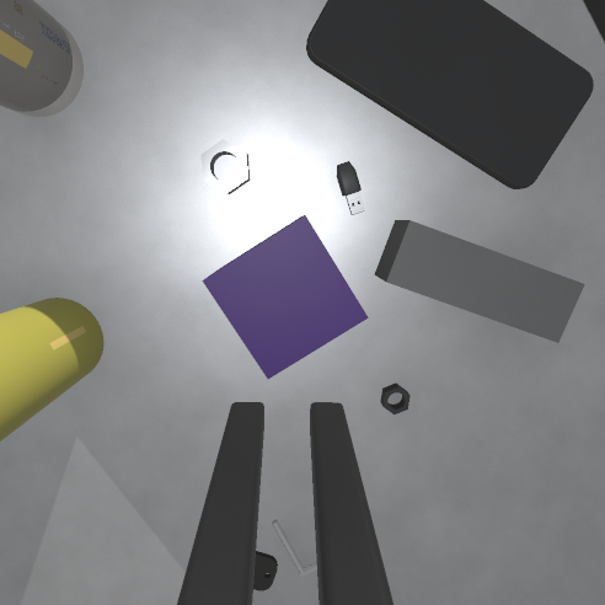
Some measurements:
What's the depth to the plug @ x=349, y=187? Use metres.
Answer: Approximately 0.288 m.
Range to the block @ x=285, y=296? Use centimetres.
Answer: I'd estimate 24.6 cm.
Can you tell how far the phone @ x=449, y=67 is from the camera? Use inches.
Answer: The phone @ x=449, y=67 sits about 11.0 in away.
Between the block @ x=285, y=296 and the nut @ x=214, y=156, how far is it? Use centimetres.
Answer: That's roughly 9.7 cm.
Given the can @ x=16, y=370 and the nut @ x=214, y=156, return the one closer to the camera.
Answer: The can.
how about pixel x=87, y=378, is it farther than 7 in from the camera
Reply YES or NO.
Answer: YES
